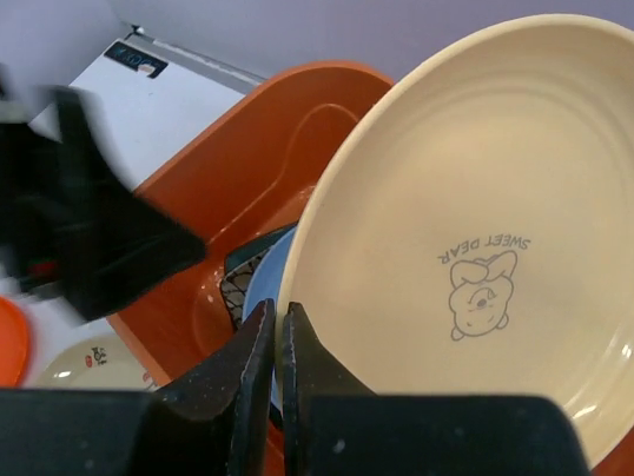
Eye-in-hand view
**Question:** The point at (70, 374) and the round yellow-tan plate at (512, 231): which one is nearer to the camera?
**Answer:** round yellow-tan plate at (512, 231)

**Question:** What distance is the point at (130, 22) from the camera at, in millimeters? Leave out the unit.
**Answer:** 714

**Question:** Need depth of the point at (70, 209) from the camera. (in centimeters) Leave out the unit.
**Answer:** 19.2

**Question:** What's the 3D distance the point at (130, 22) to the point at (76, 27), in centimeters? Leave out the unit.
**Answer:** 8.0

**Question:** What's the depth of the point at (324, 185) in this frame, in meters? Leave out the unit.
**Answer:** 0.135

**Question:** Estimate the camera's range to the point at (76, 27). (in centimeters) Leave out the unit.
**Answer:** 67.4

